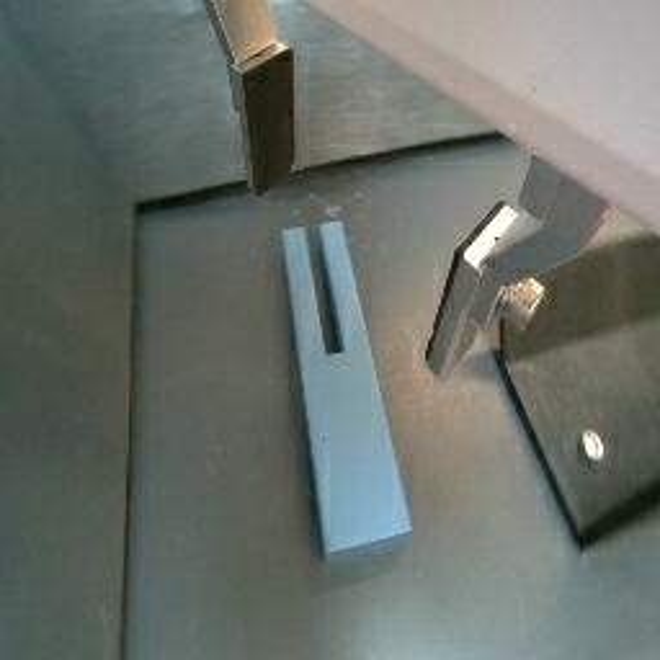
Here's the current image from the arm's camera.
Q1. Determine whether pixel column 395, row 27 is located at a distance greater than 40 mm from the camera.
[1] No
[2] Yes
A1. 2

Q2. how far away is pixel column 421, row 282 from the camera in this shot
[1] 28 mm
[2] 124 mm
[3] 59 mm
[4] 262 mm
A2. 4

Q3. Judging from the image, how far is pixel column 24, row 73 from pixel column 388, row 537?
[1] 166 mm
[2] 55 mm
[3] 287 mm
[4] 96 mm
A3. 3

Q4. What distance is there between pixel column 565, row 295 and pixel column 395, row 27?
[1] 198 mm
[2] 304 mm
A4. 1

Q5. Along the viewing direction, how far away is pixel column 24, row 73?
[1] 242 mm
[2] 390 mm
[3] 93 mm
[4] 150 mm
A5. 1

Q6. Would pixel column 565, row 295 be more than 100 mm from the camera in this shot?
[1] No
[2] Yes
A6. 2

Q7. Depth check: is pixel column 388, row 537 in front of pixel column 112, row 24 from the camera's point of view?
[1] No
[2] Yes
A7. 2

